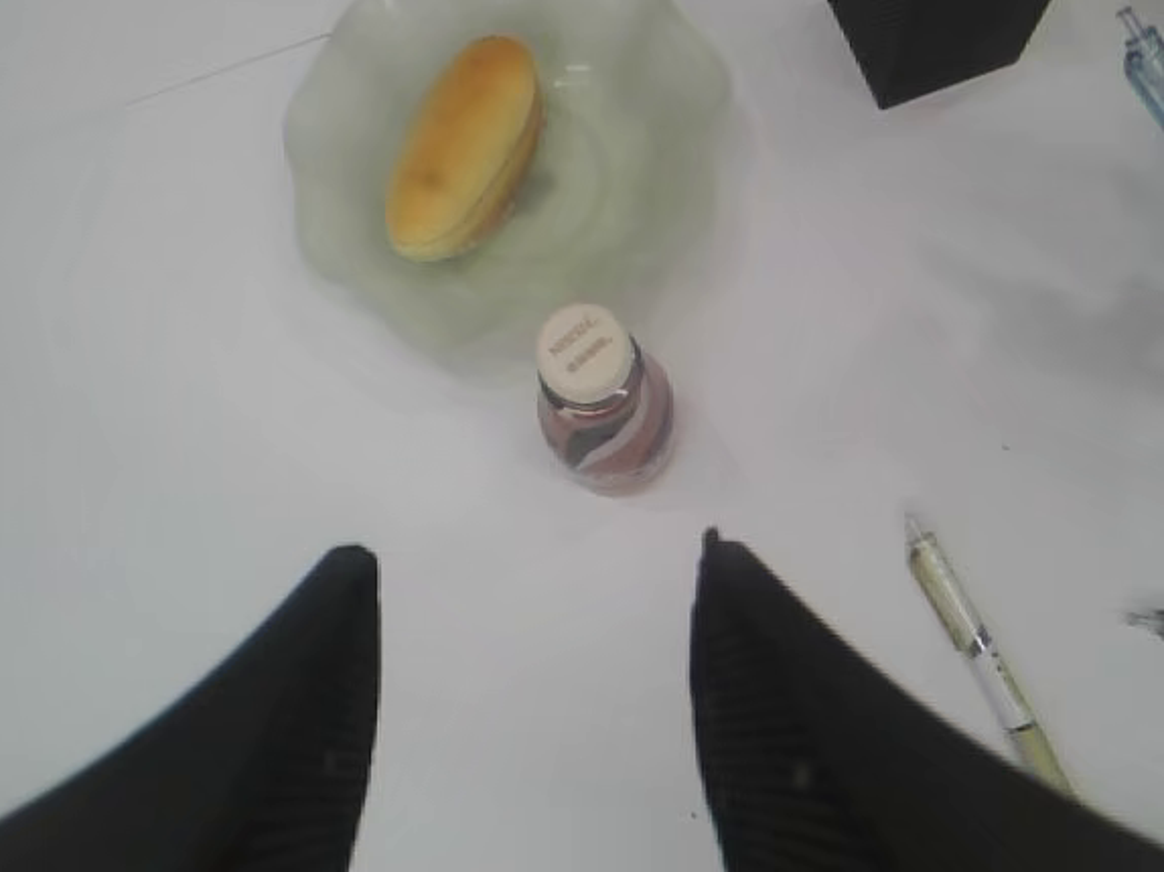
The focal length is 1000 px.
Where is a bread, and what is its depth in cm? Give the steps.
Position in the image: (471, 136)
Endpoints: (418, 260), (515, 41)
Apparent size = √((515 − 418)² + (260 − 41)²) = 240 px
Physical size ≈ 11.7 cm
Distance from the camera = focal length × physical size ÷ apparent size = 1000 × 11.7 ÷ 240 = 48.8 cm
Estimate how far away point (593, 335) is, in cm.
32.8
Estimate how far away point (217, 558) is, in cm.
50.4
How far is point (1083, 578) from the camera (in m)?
0.43
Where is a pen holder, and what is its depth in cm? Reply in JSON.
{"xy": [927, 21], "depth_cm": 43.6}
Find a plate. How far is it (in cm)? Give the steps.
Position in the image: (611, 207)
Endpoints: (344, 18), (676, 264)
Apparent size = √((676 − 344)² + (264 − 18)²) = 413 px
Physical size ≈ 21.0 cm
Distance from the camera = focal length × physical size ÷ apparent size = 1000 × 21.0 ÷ 413 = 50.8 cm
